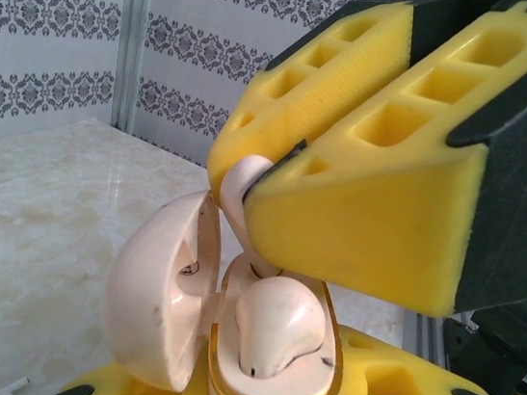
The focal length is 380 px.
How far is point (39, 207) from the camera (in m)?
0.50
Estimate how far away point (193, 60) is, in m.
0.78
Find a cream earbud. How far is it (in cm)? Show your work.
Location: (279, 313)
Endpoints: (277, 276), (285, 368)
Span in the image = √((285 − 277)² + (368 − 276)²) = 92 px
Actual span ≈ 1.5 cm
Distance = focal length × actual span ÷ span in the image = 380 × 1.5 ÷ 92 = 6.2 cm
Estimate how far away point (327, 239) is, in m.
0.07
